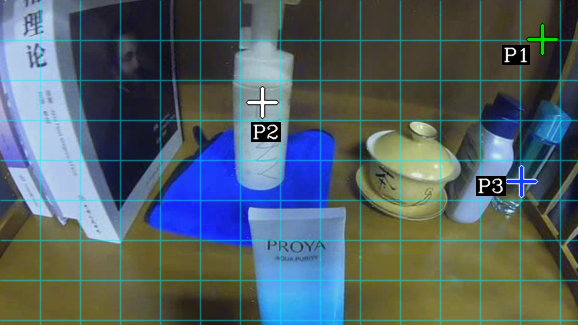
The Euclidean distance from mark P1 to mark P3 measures 188mm.
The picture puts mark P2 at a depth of 218mm.
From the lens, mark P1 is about 240mm away.
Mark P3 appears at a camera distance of 261mm.
